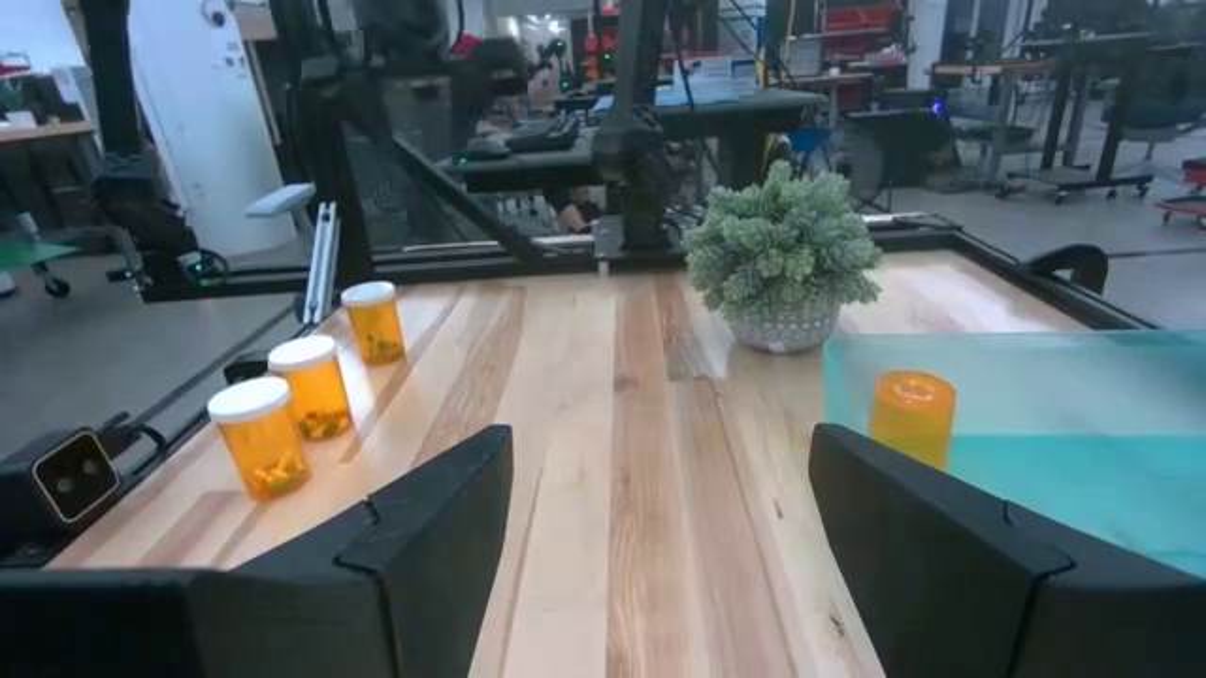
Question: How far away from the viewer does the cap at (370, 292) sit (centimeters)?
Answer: 55.3 centimeters, roughly.

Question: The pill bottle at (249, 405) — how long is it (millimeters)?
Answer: Probably 73 millimeters.

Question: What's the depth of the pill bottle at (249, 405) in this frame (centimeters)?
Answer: Maybe 35.4 centimeters.

